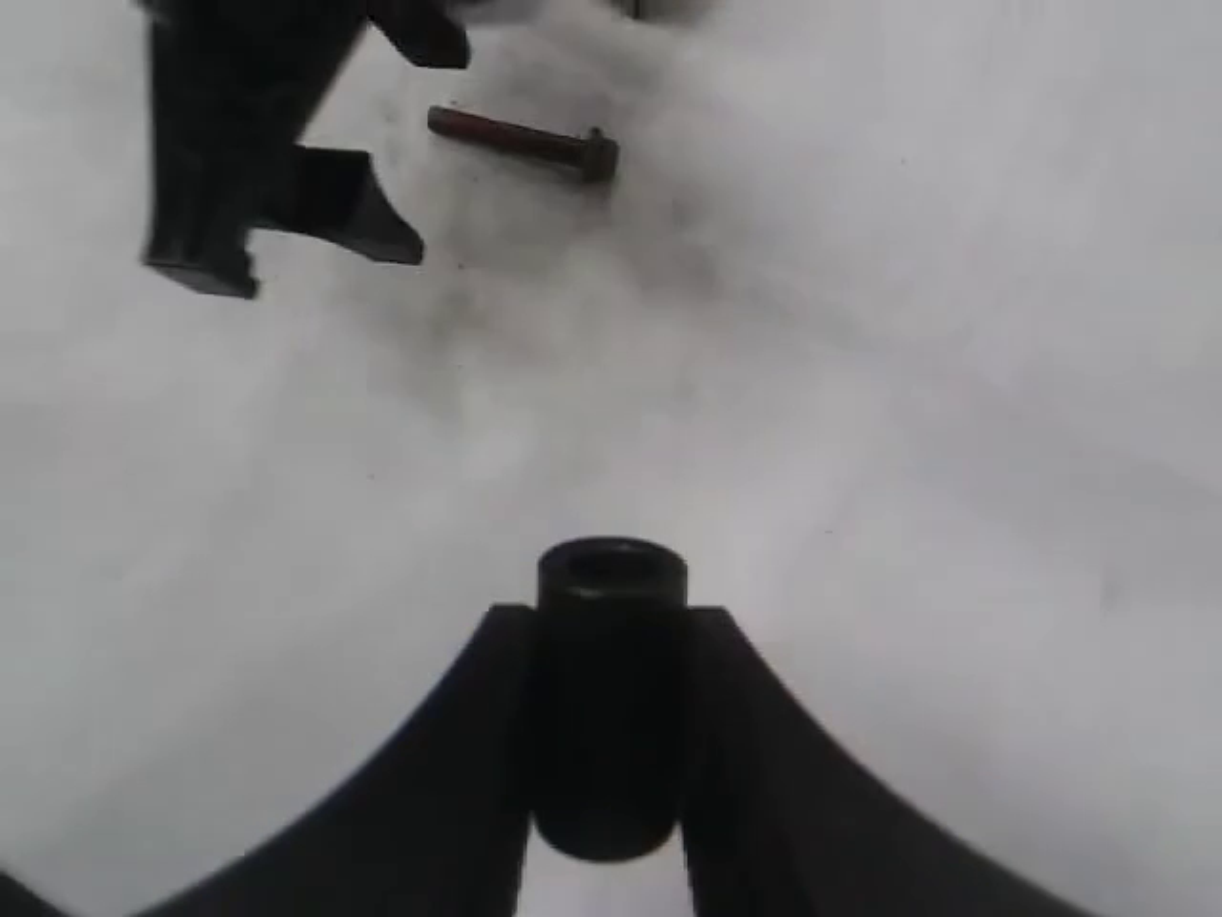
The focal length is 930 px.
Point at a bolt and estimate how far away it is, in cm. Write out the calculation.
Location: (592, 153)
Endpoints: (433, 133), (616, 159)
Span in pixels = √((616 − 433)² + (159 − 133)²) = 185 px
Actual span ≈ 7.2 cm
Distance from the camera = focal length × actual span / span in pixels = 930 × 7.2 / 185 = 36.2 cm
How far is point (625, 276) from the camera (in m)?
0.35
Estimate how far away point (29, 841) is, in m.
0.30
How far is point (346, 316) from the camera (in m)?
0.35
